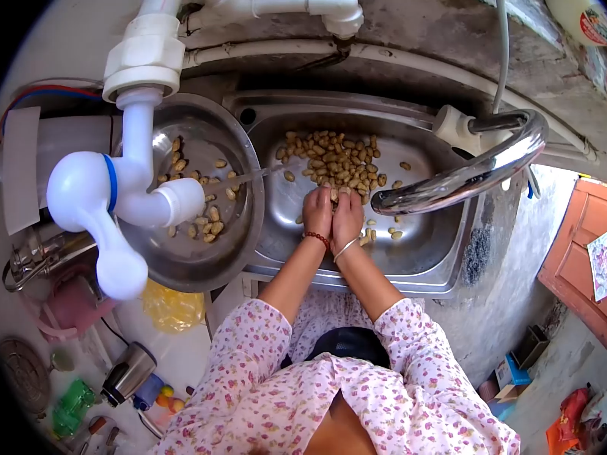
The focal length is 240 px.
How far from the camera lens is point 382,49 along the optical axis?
0.677ft

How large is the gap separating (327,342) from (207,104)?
0.519m

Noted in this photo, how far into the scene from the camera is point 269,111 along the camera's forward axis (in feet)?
1.269

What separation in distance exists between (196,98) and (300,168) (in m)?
0.329

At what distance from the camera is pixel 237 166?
1.308ft

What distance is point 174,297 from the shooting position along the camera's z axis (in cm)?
44.9

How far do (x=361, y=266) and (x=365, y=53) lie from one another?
1.038ft

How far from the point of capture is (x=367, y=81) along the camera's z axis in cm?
37.8

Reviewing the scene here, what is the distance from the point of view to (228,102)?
37.9 cm

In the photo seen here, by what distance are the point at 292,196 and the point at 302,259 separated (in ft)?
0.759

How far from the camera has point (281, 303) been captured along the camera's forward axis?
14.45 inches

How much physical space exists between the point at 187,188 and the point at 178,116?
1.327ft

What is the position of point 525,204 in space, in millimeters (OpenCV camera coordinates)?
(1384, -146, 969)

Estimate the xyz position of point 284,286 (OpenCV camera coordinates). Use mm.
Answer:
(-32, 97, 381)

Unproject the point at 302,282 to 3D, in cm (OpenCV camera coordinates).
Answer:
(-0.3, 9.5, 39.7)

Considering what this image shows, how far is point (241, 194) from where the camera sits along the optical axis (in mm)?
421

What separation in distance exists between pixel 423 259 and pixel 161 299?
575mm

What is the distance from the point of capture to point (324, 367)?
251 millimetres
